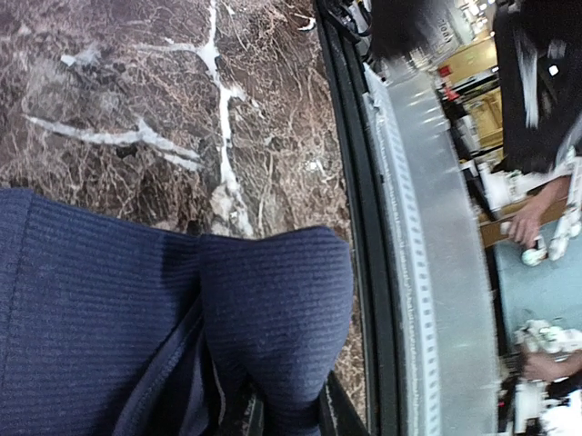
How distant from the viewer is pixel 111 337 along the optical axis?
74 millimetres

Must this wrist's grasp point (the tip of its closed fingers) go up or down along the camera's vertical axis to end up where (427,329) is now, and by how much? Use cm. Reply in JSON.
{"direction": "down", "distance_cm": 4.1}

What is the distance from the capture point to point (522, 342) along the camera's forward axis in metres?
0.64

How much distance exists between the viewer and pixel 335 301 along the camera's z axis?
0.264 ft

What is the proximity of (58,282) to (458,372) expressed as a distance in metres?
0.37

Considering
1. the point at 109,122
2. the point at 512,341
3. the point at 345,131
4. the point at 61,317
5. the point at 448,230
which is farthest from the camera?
the point at 512,341

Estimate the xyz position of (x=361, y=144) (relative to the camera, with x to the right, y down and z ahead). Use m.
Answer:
(0.064, -0.061, 0.246)

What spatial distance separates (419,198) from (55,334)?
0.32m

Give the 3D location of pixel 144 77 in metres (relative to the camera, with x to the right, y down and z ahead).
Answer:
(-0.059, -0.060, 0.114)

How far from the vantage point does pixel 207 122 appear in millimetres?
134

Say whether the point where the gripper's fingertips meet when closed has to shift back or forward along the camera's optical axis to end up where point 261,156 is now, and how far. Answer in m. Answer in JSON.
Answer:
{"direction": "forward", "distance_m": 0.061}

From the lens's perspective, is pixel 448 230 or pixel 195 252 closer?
pixel 195 252

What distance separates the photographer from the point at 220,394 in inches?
3.36

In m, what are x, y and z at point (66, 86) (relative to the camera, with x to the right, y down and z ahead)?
(-0.079, -0.048, 0.088)

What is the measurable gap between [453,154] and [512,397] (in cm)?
60.1

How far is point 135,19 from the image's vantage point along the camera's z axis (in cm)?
11.7

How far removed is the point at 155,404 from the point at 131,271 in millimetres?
41

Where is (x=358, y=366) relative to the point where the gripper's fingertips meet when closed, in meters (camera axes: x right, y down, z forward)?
(0.041, 0.030, 0.069)

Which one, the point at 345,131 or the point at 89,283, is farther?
the point at 345,131

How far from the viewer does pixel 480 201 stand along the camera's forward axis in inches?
29.07

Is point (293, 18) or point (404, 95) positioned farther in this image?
point (404, 95)

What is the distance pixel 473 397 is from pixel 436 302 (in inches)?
7.54

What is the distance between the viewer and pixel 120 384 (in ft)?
0.23

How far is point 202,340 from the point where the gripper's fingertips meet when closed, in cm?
3.2

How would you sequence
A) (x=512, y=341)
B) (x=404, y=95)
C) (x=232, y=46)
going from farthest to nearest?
(x=512, y=341)
(x=404, y=95)
(x=232, y=46)

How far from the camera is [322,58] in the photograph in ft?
0.81

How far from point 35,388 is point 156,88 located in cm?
11.8
